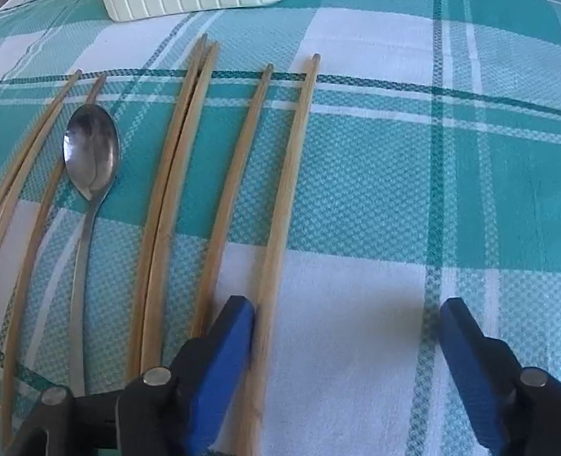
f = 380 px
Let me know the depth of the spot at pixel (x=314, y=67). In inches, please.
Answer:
Maybe 7.3 inches.
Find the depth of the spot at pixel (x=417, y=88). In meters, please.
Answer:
Looks like 0.170 meters.
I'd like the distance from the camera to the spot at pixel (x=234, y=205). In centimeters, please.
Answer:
It's roughly 15.0 centimeters from the lens.
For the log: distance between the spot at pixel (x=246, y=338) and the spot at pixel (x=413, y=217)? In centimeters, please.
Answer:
7.6 centimeters
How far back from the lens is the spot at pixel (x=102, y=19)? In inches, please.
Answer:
10.2 inches.
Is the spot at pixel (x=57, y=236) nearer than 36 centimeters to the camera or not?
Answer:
yes
